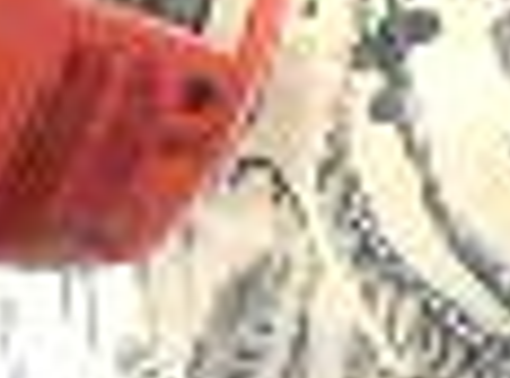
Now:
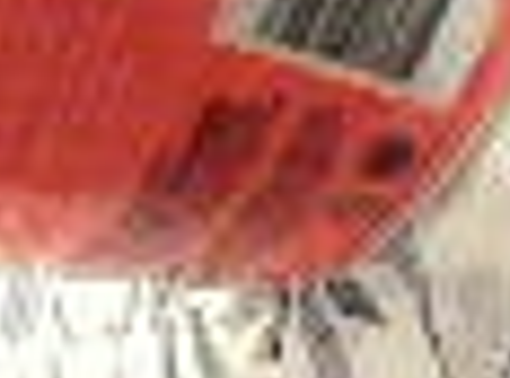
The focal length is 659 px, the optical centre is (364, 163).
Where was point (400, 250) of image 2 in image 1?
[181, 204]
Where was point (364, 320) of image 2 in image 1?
[159, 245]
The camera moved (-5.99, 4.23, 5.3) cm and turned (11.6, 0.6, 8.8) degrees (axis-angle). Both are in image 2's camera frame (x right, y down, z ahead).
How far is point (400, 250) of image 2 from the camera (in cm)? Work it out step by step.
Match in image 1: (181, 204)
Lens distortion: small
Corrected for the turn = (181, 204) rotated by (-11.6, -0.6, -8.8) degrees = (186, 371)
Shift in x = 186 - 400 = -214 px
Pixels from centre = 186 - 364 = -178 px
Depth = (focal length · move right - pixels from centre · move ahead) / shift = (659 · (-5.99) - (-178) · 5.3) / (-214) = (-3947.41 - (-943.4)) / (-214) = -3004.01 / (-214) = 14.0 cm
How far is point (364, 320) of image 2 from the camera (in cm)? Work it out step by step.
Match in image 1: (159, 245)
Lens distortion: too large to triangulate
Depth ≈ 14.1 cm
